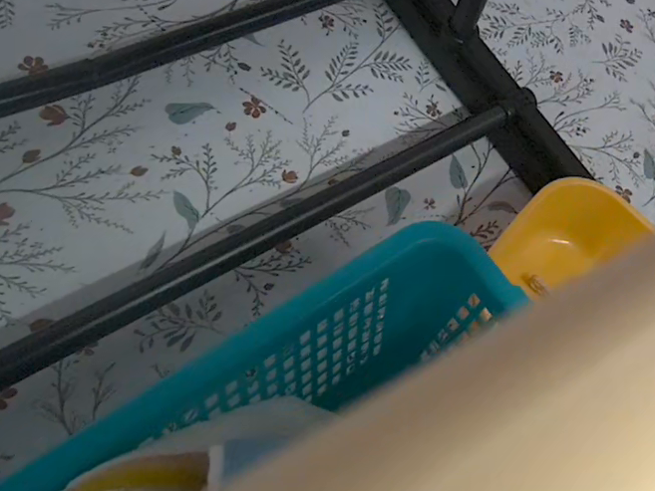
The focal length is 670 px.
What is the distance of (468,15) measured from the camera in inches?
20.79

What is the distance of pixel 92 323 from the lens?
0.423 meters

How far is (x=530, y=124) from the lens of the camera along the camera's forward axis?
0.519m

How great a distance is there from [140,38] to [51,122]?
8.8 cm

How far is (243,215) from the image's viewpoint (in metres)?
0.489

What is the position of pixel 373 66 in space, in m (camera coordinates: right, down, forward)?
(0.041, -0.138, 0.561)

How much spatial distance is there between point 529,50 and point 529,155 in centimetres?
12.8

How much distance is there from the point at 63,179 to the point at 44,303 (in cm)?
7.8

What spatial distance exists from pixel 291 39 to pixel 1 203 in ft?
0.738

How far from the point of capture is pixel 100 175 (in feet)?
1.607

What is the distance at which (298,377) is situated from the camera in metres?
0.378

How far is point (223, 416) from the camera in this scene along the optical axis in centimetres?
34.7

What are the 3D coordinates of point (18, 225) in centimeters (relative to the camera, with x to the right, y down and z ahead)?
(-17.4, -1.2, 47.0)

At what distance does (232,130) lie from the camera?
517 mm

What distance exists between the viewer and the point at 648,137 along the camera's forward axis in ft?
1.864

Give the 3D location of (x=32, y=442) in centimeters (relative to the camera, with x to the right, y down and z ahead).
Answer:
(-14.8, 9.9, 41.9)
